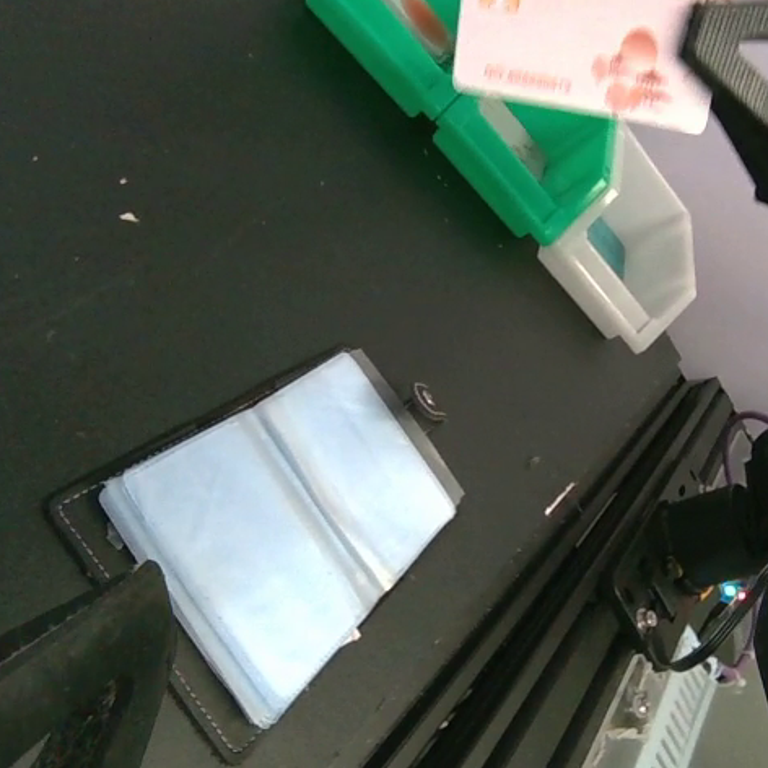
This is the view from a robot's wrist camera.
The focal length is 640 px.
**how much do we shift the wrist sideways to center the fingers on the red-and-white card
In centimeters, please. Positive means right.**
3.6

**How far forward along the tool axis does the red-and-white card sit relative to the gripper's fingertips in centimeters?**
13.8

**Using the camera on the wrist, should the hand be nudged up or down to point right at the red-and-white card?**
up

